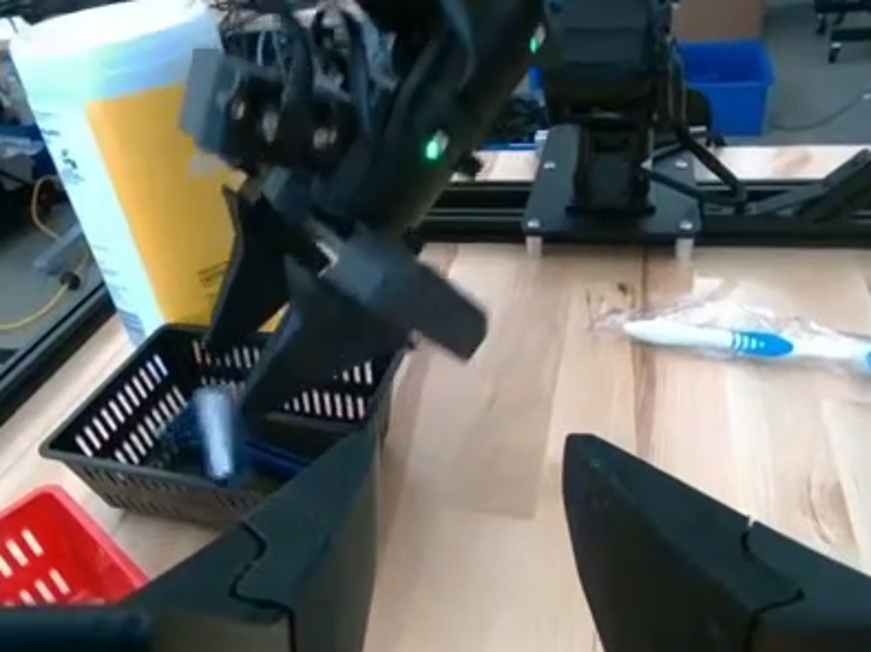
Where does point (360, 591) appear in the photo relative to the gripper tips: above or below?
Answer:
In the photo, point (360, 591) is below the gripper tips.
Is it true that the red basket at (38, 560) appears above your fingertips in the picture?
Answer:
Nope.
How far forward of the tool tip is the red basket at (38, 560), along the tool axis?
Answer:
Looks like 17.0 cm.
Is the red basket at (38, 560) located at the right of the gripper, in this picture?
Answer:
Nope.
